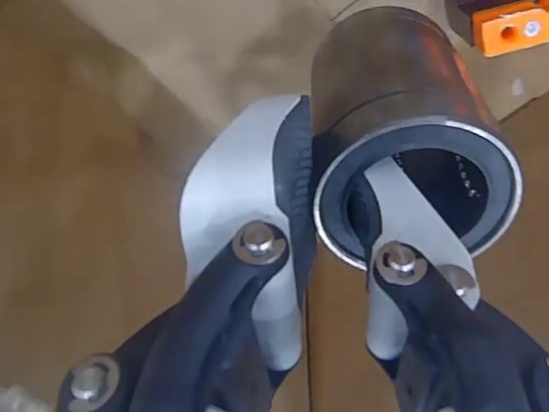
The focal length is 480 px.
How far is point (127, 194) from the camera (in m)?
0.218
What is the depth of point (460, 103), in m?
0.121
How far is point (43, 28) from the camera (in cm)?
22.2
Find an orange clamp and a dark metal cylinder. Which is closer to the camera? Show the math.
Orange clamp: at (505, 29), depth ≈ 19.9 cm
Dark metal cylinder: at (390, 87), depth ≈ 12.7 cm
Compare the depths: 12.7 < 19.9
Closer to the camera: dark metal cylinder
